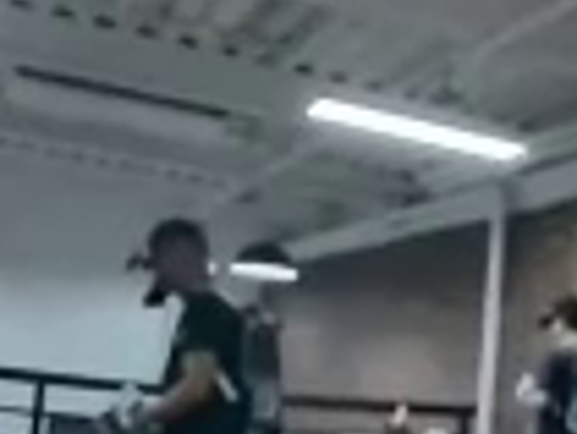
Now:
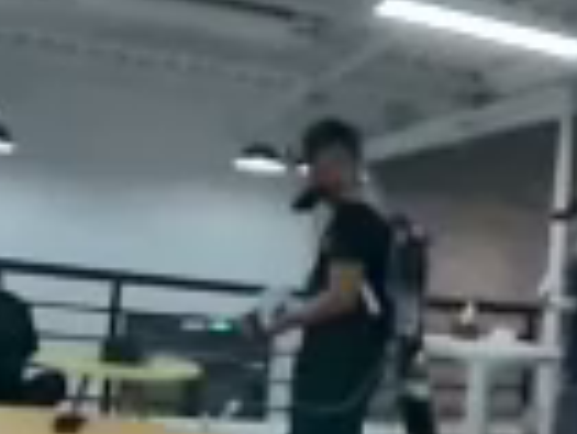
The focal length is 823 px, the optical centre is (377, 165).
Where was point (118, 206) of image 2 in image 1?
[43, 303]
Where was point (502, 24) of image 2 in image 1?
[434, 127]
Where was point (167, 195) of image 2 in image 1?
[93, 293]
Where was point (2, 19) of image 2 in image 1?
out of view
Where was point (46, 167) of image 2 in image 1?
out of view
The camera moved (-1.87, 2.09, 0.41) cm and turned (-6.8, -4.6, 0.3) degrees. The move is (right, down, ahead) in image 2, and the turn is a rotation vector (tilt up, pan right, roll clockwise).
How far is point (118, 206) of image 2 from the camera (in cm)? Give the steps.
Same point in image 1: (43, 303)
Lens distortion: too large to triangulate
Estimated depth ≈ 473.3 cm
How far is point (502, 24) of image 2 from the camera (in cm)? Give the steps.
Same point in image 1: (434, 127)
Lens distortion: small
Corrected for the turn = (434, 127) rotated by (6.8, 4.6, -0.3) degrees = (502, 27)
Parallax in y = 27 - 24 = 3 px, too small to triangulate
Estimated depth ≈ 372.0 cm
